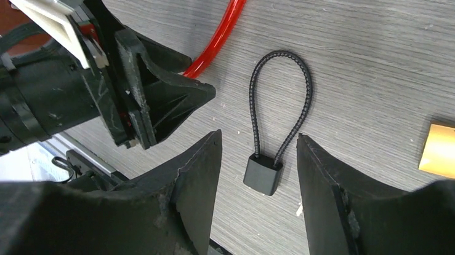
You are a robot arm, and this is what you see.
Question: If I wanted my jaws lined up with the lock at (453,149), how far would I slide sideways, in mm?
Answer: 130 mm right

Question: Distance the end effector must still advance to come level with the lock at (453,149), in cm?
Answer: 0.9 cm

